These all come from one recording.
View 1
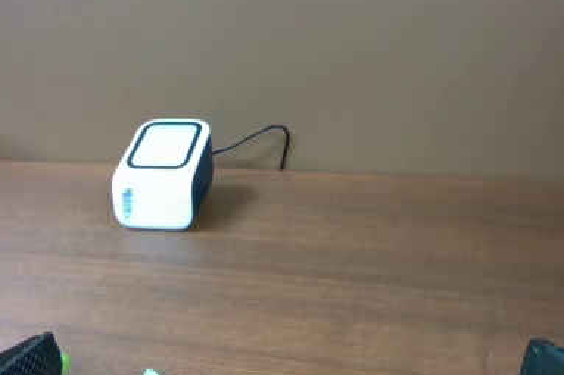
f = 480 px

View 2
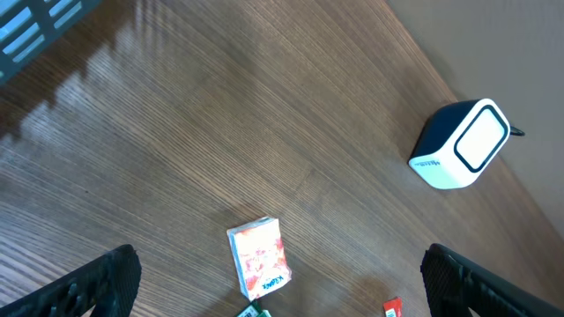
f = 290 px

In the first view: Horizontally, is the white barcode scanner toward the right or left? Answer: left
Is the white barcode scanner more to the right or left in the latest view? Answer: right
